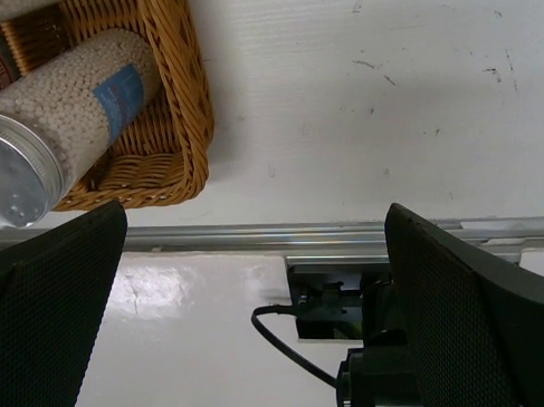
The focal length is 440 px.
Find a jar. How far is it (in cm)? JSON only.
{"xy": [10, 157], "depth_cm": 18.7}
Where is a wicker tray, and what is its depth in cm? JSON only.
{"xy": [154, 165], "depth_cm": 34.3}
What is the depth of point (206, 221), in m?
0.405
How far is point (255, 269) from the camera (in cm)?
42.2
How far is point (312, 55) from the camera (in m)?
0.306
